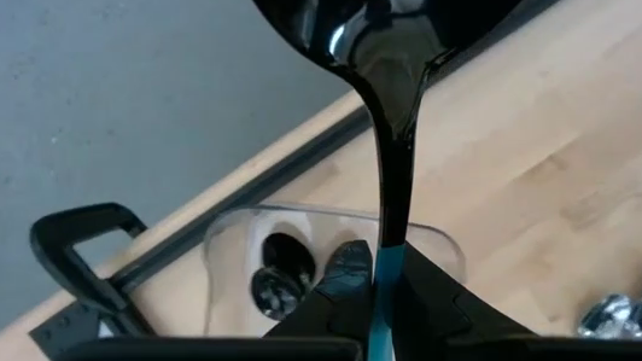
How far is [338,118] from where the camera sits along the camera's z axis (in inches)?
13.12

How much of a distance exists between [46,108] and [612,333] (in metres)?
1.389

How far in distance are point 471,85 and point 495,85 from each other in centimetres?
2.2

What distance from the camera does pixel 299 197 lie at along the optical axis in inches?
13.75

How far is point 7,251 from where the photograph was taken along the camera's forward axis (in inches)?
46.98

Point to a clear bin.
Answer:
[443,246]

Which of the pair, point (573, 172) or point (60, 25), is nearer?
point (573, 172)

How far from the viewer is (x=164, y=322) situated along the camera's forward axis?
14.10 inches

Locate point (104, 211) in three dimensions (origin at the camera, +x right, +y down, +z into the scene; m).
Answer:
(-0.219, 0.032, 0.403)

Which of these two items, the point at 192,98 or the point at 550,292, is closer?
the point at 550,292

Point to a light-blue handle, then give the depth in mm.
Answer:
[385, 291], 87 mm

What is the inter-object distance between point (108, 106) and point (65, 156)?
194 mm

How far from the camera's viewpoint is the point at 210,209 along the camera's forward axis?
1.105 feet

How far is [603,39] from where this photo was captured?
1.106 feet

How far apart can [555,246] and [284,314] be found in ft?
0.841

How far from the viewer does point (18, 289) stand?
47.24 inches

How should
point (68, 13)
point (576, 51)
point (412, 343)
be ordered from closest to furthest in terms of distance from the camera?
1. point (412, 343)
2. point (576, 51)
3. point (68, 13)

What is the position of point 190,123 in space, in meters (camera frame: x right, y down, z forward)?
(-0.380, -0.165, 1.162)

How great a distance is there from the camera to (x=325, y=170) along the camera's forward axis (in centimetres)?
34.8
